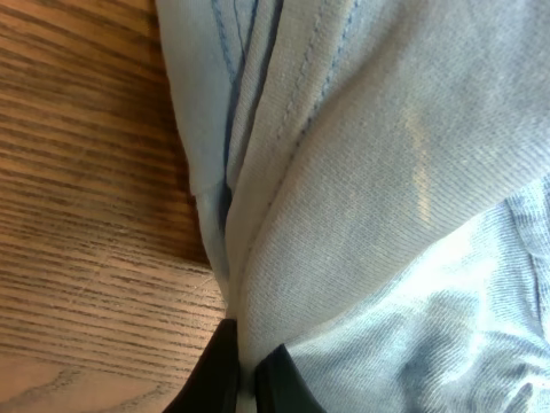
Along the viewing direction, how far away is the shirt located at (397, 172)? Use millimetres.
Along the camera's viewing axis, the shirt located at (397, 172) is 103mm out.

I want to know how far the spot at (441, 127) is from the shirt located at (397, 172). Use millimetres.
The 3D distance between the spot at (441, 127) and the shirt located at (397, 172) comes to 17mm.

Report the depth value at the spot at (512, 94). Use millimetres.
The camera sees the spot at (512, 94) at a depth of 102mm.

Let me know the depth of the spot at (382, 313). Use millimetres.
The estimated depth of the spot at (382, 313) from the camera is 122mm.

